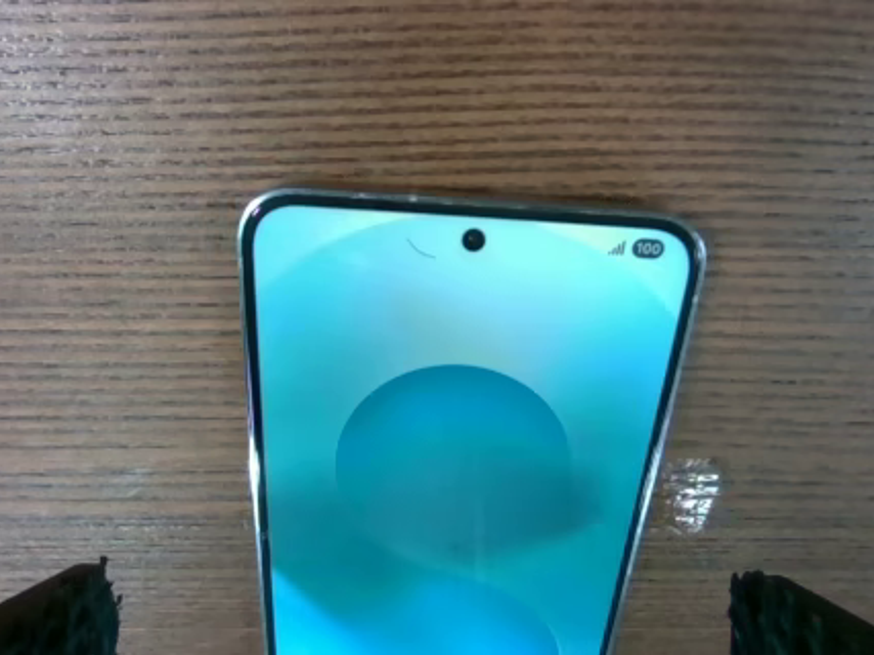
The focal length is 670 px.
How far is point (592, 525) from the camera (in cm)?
12.4
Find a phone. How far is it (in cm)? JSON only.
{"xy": [465, 326], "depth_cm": 10.7}
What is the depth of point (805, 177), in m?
0.11
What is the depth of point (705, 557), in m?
0.14
